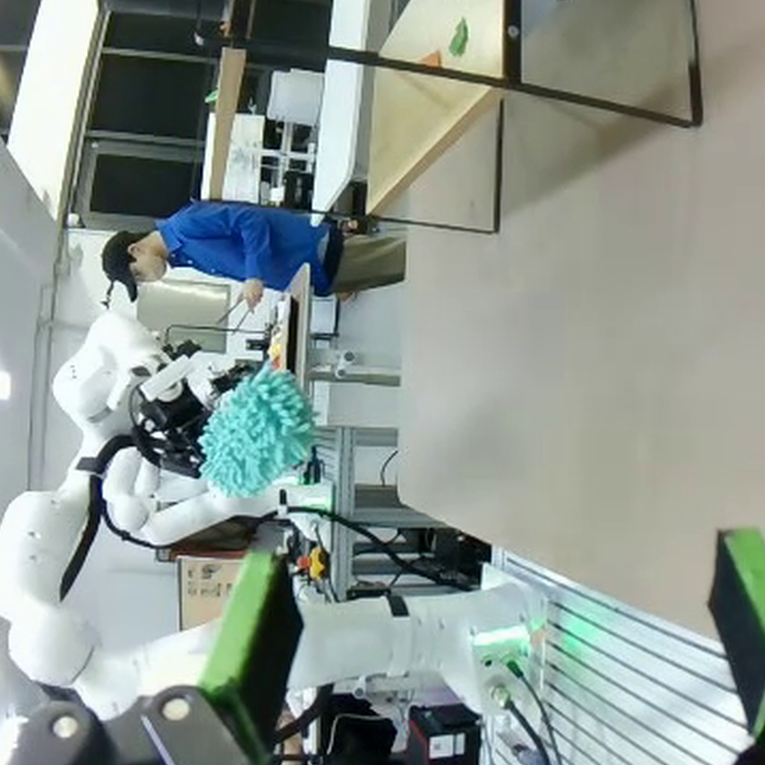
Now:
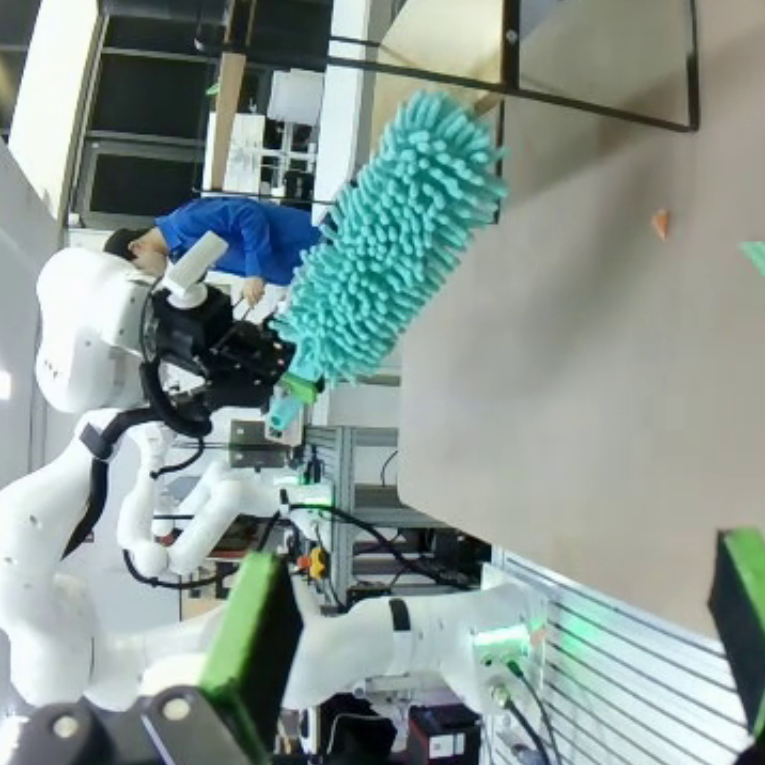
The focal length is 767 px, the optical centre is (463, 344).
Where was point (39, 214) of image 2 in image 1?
[39, 215]
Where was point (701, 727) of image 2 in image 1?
[702, 727]
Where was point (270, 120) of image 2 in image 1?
[269, 120]
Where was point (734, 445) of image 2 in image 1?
[733, 446]
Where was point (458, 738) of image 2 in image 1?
[458, 738]
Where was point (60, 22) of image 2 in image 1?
[60, 21]
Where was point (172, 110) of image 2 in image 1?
[171, 109]
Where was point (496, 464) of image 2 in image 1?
[496, 465]
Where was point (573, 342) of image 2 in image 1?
[573, 343]
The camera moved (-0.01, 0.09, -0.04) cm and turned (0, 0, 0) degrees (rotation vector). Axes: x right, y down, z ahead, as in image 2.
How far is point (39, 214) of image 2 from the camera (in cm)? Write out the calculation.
Same point in image 1: (39, 215)
Lens distortion: too large to triangulate
Depth ≈ 472.3 cm
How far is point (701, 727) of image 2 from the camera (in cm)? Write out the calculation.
Same point in image 1: (702, 727)
Lens distortion: too large to triangulate
Depth ≈ 68.1 cm
